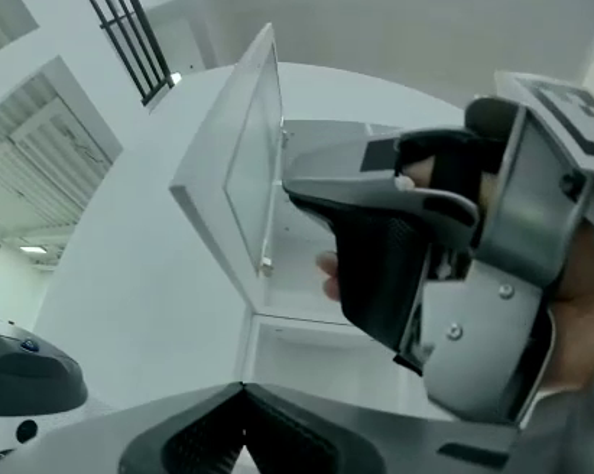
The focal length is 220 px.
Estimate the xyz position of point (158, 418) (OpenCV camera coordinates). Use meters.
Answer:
(-0.046, 0.064, 0.050)

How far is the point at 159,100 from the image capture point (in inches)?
73.02

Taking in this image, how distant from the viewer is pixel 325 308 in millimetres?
624

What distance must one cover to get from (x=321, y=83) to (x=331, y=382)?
179.3 centimetres

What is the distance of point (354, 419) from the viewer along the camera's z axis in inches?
2.40

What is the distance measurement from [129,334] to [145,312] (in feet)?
0.333

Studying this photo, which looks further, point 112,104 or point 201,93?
point 201,93

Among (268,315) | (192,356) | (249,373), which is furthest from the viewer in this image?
(192,356)

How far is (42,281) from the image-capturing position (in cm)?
304.7

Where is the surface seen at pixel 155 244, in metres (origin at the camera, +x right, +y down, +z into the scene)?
(-0.578, 0.018, 0.779)

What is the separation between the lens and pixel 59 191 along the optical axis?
1.778 meters

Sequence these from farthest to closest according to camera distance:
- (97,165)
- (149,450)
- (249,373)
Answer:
(97,165)
(249,373)
(149,450)

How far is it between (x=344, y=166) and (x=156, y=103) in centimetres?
259.5

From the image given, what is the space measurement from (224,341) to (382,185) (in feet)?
2.103

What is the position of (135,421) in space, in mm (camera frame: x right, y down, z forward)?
(-53, 63, 45)

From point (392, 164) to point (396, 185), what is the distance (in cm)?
1.0

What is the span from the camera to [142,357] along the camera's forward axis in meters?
0.529

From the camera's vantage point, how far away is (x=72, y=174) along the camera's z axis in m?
1.611

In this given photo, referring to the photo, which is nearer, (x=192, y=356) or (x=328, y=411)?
(x=328, y=411)

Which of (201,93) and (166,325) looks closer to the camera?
(166,325)

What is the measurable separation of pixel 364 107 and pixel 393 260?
1426 millimetres

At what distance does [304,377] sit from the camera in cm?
50.8

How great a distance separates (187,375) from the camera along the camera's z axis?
51.5cm
